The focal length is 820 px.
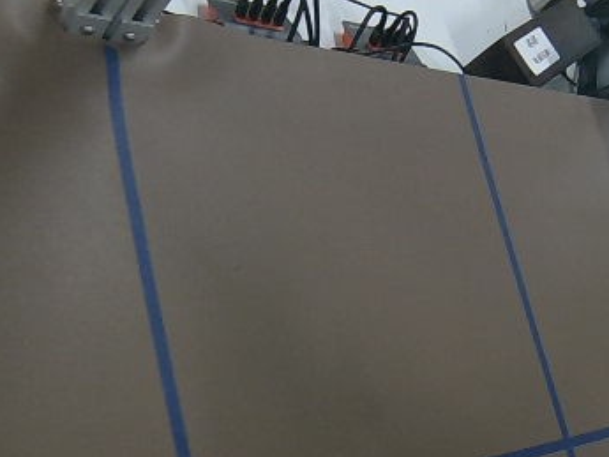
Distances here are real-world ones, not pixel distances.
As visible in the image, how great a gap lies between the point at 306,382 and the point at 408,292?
0.147 m

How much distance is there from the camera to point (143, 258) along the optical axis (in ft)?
1.913

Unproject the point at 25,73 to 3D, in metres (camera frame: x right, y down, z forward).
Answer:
(-0.191, -0.106, 0.590)

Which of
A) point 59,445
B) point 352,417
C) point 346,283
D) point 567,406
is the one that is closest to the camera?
point 59,445

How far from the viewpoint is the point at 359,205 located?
72.1 cm

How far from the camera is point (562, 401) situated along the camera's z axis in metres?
0.771

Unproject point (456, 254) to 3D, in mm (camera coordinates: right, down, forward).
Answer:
(143, 25, 767)

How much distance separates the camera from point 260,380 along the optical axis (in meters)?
0.594

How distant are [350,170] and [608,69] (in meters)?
0.648

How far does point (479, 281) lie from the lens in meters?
0.770

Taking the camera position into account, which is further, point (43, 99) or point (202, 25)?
point (202, 25)

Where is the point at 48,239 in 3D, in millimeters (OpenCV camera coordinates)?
(-167, 8, 551)

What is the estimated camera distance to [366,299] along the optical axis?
683 millimetres

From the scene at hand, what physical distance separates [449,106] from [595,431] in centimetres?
36.0

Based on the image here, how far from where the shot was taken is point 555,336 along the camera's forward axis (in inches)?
31.64

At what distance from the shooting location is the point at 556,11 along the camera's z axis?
113.5 centimetres

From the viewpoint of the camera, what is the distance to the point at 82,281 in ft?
1.807

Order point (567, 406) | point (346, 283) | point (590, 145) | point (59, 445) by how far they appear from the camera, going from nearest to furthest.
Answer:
point (59, 445)
point (346, 283)
point (567, 406)
point (590, 145)

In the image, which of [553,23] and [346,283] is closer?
[346,283]

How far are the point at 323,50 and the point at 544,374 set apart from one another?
0.373 metres

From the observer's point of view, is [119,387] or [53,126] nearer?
[119,387]

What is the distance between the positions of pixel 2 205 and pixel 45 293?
2.49 inches

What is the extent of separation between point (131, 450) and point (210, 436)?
2.25 inches
